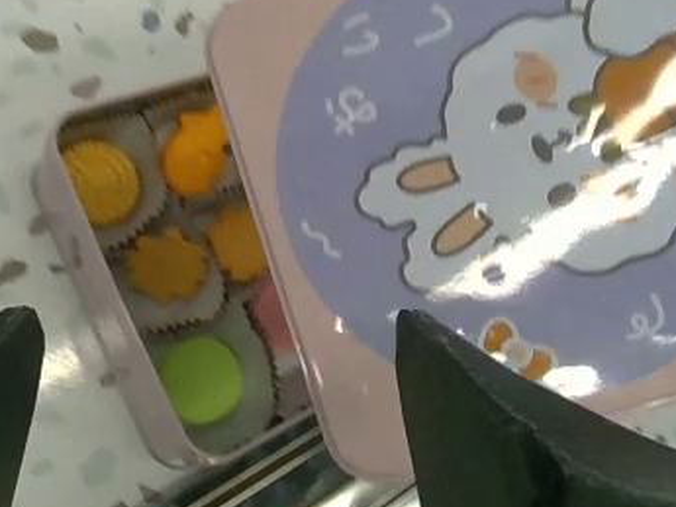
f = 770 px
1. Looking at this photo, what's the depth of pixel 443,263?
261 mm
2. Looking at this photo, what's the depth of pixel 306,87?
272 mm
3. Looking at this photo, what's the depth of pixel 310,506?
415 mm
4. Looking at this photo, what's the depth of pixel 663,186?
252 mm
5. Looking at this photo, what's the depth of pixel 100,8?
441 mm
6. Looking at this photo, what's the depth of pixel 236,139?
275 mm
